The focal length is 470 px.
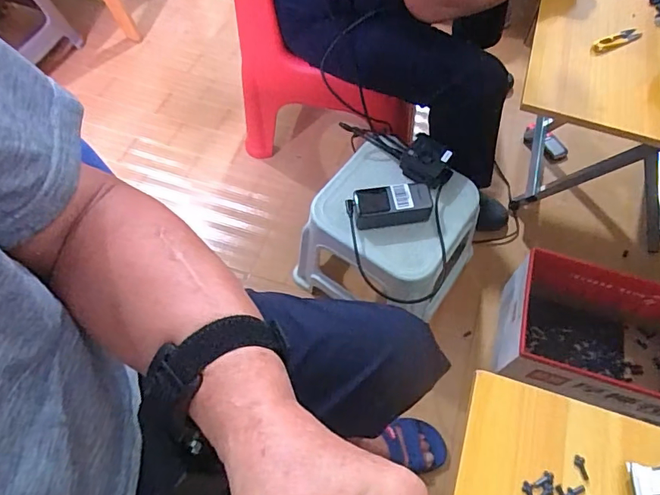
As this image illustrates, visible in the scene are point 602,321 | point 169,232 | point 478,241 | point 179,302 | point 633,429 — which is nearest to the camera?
point 179,302

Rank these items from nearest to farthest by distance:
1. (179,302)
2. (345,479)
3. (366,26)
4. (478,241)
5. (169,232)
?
(345,479), (179,302), (169,232), (366,26), (478,241)

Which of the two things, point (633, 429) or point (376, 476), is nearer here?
point (376, 476)

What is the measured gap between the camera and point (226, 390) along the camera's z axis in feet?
0.837

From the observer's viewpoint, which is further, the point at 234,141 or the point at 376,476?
the point at 234,141

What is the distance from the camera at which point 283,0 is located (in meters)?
0.908

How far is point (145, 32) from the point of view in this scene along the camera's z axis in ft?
5.138

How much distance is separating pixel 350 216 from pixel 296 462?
2.020ft

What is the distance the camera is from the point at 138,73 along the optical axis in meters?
1.451

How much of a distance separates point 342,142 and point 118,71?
2.380 feet

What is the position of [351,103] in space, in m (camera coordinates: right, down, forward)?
(0.048, -0.314, 0.996)

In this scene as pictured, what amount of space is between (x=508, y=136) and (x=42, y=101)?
1.259m

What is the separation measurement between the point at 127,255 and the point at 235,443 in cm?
13.6

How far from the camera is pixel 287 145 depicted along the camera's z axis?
1.284 meters

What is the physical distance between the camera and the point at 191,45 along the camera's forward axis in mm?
1540

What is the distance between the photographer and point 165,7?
159.3cm

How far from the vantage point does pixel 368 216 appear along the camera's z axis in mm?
809

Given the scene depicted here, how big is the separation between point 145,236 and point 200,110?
1130 millimetres

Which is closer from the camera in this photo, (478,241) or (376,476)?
(376,476)

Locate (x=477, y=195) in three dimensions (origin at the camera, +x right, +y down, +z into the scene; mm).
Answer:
(284, -101, 863)

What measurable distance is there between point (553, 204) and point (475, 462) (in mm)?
885

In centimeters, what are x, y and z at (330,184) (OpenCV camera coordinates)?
(0.5, -12.1, 88.7)

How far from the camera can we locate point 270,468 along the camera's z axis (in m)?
0.219
